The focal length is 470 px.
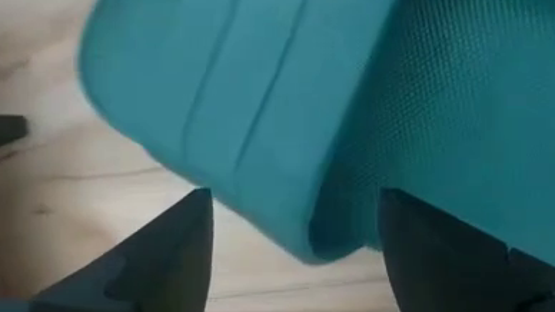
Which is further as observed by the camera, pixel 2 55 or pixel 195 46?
pixel 2 55

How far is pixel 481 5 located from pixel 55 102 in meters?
0.207

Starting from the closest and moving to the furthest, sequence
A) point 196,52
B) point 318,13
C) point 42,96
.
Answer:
point 318,13 < point 196,52 < point 42,96

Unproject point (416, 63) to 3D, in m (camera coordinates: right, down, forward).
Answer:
(0.048, -0.032, 0.161)

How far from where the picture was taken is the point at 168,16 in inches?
6.20

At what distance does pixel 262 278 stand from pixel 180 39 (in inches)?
4.13

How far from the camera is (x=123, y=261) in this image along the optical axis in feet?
0.227

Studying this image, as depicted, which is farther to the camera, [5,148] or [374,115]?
[5,148]

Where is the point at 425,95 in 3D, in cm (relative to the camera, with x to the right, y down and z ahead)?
(5.1, -2.1, 16.3)

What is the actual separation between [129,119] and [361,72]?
0.293 ft

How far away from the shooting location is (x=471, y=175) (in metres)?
0.163

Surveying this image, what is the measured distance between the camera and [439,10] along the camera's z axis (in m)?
0.157

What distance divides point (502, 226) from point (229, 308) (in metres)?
0.114

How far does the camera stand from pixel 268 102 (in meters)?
0.134

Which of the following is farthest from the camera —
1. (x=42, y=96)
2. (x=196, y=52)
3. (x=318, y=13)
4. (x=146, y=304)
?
(x=42, y=96)

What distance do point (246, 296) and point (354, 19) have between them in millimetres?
129

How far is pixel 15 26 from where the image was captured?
0.825 ft

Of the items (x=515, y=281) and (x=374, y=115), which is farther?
(x=374, y=115)

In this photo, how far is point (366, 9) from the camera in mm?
121

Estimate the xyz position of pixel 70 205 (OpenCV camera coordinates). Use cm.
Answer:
(-10.9, 2.6, 23.9)

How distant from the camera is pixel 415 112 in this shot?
0.165m

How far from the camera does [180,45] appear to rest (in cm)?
15.3

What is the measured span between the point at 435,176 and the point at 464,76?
0.036 m
